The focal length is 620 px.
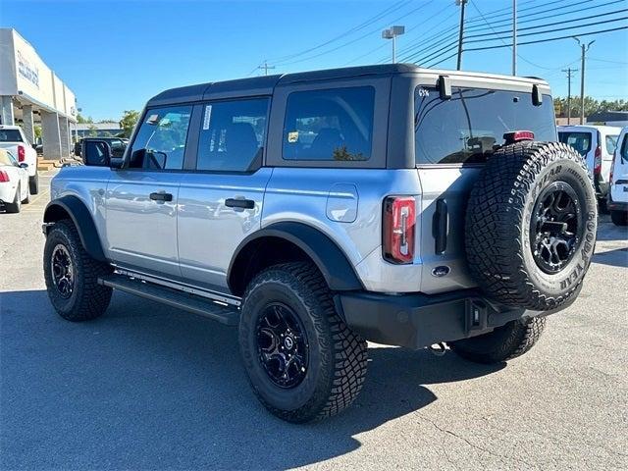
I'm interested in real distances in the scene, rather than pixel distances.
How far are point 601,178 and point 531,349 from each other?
914 centimetres

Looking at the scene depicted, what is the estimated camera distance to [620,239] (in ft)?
34.0

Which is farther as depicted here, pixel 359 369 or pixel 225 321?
pixel 225 321

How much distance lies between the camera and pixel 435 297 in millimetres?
3328

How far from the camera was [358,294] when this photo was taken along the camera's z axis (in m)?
3.32

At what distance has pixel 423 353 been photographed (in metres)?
4.88

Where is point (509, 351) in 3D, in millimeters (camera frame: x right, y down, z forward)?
(1401, 832, 4418)

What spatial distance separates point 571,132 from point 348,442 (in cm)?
1165

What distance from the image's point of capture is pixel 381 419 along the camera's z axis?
372cm

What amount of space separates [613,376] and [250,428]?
2566 mm

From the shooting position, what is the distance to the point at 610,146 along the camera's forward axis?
1318cm

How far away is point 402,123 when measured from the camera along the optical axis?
328cm

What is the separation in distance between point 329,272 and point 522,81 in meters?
1.93

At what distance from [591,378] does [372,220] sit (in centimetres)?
222

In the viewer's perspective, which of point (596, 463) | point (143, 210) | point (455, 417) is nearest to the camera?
point (596, 463)

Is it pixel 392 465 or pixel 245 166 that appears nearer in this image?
pixel 392 465

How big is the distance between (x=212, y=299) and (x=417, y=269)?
1868 millimetres

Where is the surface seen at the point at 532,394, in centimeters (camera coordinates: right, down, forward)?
(142, 104, 403)

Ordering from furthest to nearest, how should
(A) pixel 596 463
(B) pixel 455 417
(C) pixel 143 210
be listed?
(C) pixel 143 210 > (B) pixel 455 417 > (A) pixel 596 463

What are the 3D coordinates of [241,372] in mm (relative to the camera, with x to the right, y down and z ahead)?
(-525, 997, 4496)

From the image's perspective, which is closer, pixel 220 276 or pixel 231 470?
pixel 231 470

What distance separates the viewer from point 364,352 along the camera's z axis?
3512mm

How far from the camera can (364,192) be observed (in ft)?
10.7
